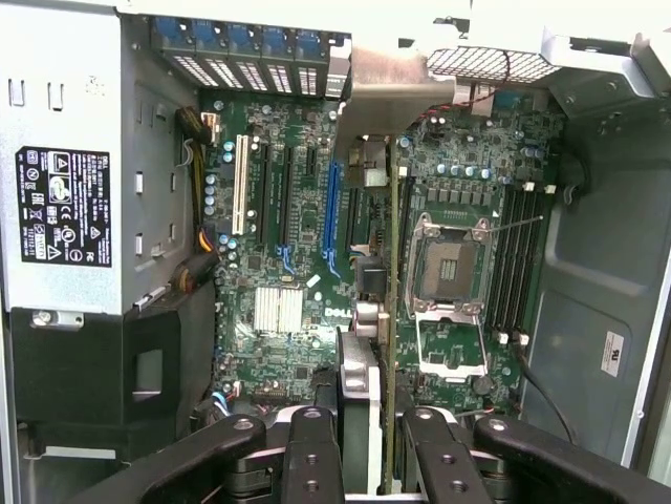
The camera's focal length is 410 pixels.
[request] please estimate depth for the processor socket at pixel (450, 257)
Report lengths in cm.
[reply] 38.9 cm
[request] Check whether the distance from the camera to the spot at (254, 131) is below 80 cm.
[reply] Yes
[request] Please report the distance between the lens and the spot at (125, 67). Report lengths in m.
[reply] 0.222 m
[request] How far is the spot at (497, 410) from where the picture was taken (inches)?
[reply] 16.6 in
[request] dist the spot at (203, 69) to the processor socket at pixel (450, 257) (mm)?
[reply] 261 mm
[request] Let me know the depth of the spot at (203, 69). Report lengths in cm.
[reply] 29.1 cm
